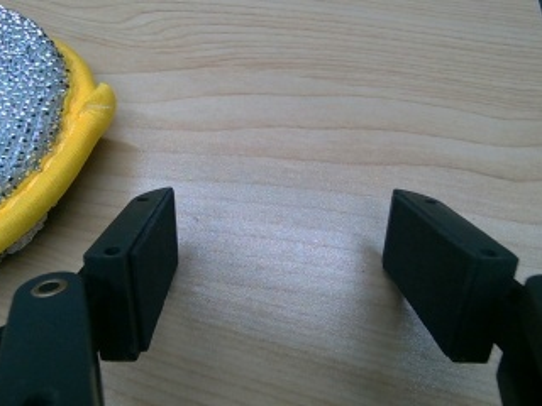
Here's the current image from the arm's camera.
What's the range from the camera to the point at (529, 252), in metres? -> Approximately 0.118 m.
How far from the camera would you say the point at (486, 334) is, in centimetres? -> Approximately 7.0 cm.
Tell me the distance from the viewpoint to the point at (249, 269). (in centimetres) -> Approximately 11.0 cm.
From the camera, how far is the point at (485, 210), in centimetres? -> Approximately 12.4 cm.
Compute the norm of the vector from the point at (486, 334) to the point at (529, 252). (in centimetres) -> Approximately 6.3 cm.
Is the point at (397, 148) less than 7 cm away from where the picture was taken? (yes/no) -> No.
